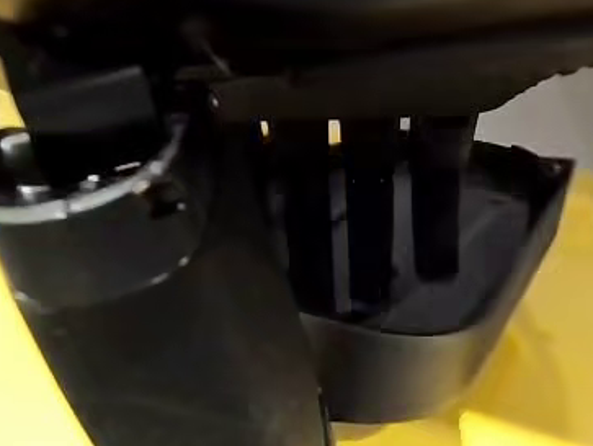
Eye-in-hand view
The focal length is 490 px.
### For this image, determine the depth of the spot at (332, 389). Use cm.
About 10 cm.

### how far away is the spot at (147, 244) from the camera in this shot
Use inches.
About 2 in.

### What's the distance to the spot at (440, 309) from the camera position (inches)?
About 4 in.

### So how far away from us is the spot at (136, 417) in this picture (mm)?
About 62 mm.

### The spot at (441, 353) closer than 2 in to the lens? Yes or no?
No.

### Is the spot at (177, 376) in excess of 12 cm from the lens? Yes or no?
No.

